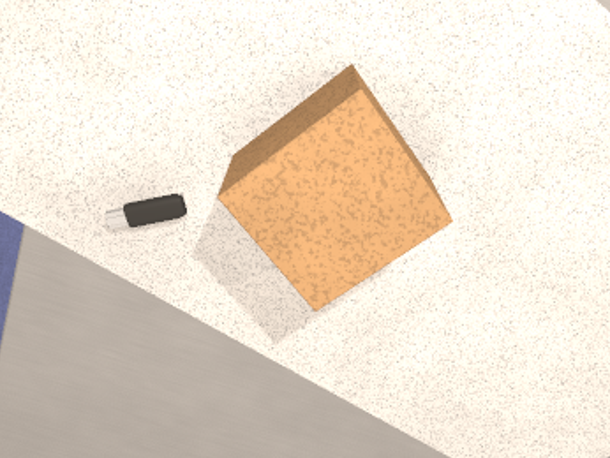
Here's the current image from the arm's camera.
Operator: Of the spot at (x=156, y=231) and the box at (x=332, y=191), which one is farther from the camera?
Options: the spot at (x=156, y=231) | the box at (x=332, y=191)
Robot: the spot at (x=156, y=231)
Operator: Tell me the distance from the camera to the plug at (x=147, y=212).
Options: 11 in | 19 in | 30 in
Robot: 19 in
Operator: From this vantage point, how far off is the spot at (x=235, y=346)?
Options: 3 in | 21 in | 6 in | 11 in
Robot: 21 in
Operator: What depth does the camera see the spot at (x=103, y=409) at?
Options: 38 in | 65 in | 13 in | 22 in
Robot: 22 in
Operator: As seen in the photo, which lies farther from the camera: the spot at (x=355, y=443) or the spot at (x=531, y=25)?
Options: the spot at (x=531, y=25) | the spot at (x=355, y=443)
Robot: the spot at (x=355, y=443)
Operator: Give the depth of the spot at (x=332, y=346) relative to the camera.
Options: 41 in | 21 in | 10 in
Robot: 21 in
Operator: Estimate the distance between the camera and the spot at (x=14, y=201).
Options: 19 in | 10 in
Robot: 19 in
